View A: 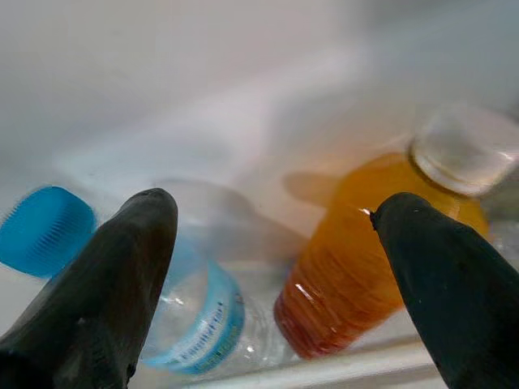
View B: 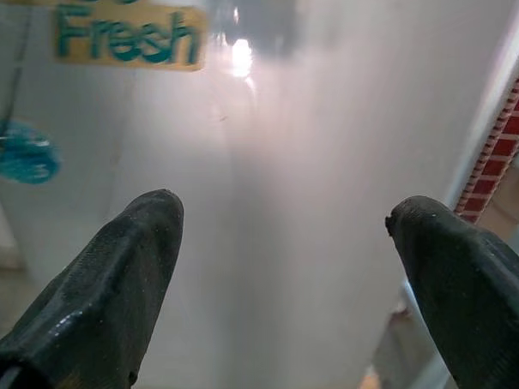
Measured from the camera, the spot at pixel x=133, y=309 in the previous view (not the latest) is 0.069 m away.
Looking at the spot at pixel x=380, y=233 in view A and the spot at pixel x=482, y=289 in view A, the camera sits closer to the spot at pixel x=482, y=289 in view A.
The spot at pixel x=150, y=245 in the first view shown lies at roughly 0.077 m from the camera.
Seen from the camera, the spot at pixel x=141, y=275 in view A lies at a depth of 0.072 m.
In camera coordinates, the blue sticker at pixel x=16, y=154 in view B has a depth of 0.315 m.
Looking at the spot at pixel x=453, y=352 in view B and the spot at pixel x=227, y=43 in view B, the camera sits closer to the spot at pixel x=453, y=352 in view B.
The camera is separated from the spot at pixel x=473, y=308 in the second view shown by 0.067 m.
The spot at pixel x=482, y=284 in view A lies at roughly 0.063 m from the camera.
